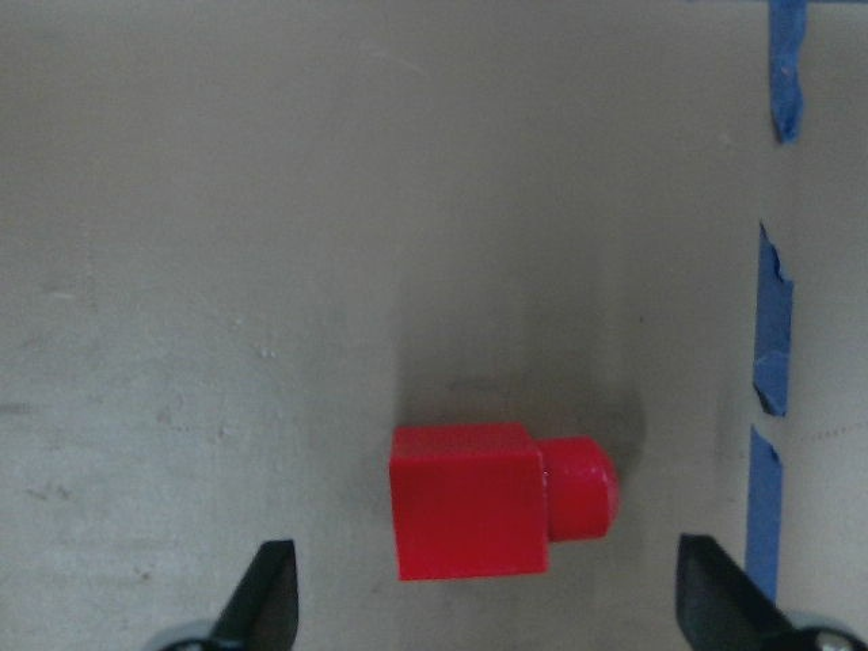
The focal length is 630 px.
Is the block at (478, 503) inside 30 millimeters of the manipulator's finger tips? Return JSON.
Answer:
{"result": true}
